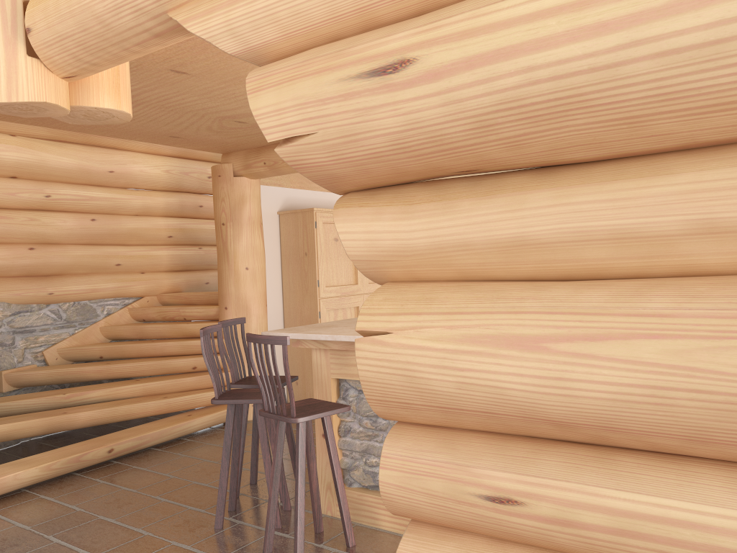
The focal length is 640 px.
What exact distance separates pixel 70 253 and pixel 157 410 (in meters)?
2.04

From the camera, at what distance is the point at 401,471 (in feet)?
6.41

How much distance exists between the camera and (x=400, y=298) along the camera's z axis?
1983 millimetres

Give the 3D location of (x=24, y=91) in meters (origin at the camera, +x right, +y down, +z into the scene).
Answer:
(-1.75, -0.94, 3.24)

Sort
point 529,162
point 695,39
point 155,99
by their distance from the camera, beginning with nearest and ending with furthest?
point 695,39 → point 529,162 → point 155,99

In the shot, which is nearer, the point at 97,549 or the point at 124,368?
the point at 97,549

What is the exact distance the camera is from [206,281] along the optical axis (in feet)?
27.9

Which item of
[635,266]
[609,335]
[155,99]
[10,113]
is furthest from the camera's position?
[155,99]

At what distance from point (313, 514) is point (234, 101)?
124 inches

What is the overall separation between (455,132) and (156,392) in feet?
19.0

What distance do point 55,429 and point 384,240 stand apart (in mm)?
4942

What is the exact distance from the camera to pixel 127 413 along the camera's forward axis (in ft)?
20.5

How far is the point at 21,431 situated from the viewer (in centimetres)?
555

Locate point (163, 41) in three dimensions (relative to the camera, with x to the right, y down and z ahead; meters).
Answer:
(-0.94, -1.07, 2.91)

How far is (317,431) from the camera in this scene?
438cm

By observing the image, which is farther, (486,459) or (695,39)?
(486,459)

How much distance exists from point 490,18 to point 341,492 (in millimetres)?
2953

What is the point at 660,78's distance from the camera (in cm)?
145

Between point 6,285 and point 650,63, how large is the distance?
6.71m

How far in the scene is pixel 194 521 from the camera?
171 inches

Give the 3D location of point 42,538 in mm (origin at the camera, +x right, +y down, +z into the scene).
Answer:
(-2128, 1710, 4161)

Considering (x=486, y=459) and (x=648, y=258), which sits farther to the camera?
(x=486, y=459)

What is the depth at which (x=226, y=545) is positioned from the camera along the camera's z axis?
3.94 metres
